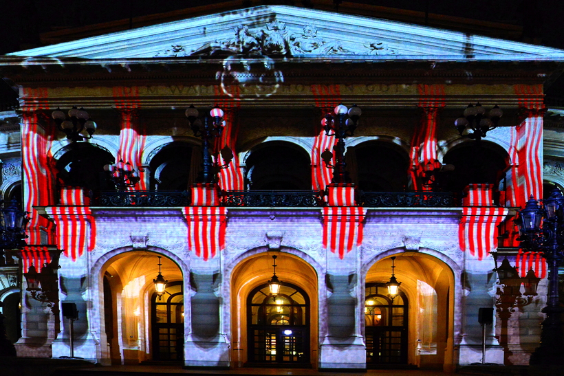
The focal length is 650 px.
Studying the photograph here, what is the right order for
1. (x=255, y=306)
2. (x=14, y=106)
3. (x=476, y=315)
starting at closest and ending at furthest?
(x=476, y=315), (x=255, y=306), (x=14, y=106)

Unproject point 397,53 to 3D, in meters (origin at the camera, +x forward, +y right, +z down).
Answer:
(27.05, 4.85, -5.64)

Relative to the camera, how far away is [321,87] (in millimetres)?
27234

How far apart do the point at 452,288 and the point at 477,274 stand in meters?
0.94

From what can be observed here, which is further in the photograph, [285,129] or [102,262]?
[285,129]

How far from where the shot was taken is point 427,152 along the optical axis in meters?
27.0

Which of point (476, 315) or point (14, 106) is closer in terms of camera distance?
point (476, 315)

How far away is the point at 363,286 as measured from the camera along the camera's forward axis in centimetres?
2152

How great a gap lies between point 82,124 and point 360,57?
11.7 metres

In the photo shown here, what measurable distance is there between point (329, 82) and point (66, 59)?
11.0 meters

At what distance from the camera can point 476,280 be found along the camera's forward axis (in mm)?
21266

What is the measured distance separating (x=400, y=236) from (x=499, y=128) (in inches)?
359

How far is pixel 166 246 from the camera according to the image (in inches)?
854

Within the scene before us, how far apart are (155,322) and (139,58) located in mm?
10751

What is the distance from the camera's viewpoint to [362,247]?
21.6m

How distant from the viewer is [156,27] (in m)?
27.1

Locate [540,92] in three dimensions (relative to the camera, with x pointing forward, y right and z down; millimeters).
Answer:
(26953, 10797, -3986)

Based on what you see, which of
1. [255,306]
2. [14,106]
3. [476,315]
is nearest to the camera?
[476,315]

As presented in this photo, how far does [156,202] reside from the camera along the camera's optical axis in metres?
21.9

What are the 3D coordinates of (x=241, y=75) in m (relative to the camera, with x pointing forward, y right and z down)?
(27.11, -1.69, -4.73)

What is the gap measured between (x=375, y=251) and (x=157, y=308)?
9.39 meters

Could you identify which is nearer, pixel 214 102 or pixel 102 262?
pixel 102 262

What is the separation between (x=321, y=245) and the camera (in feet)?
70.7
